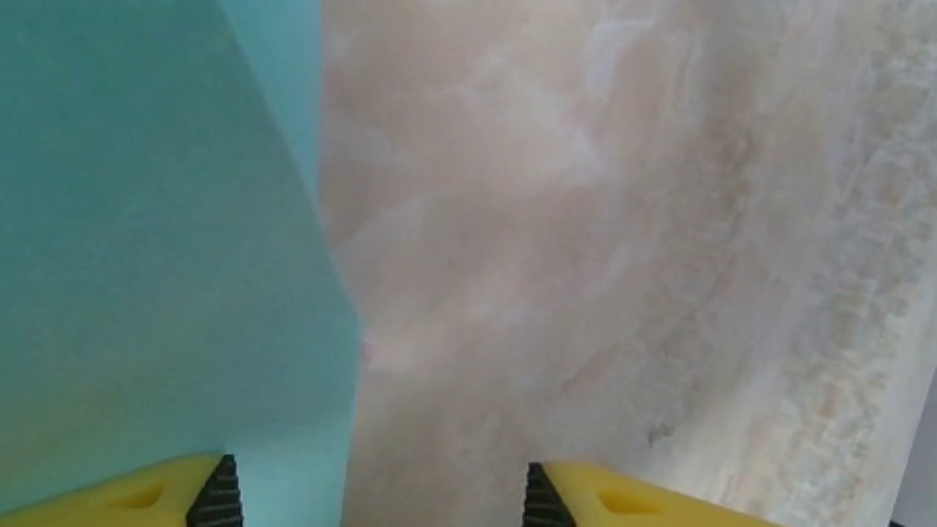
Would you say the end effector should go up or down, in its camera view, to point directly at the paper at (30, 187)? Reply in plain English.
Go up to aim at the paper at (30, 187).

Is the paper at (30, 187) on the gripper's right or left side? Reply in plain English.
For the paper at (30, 187), it's left.

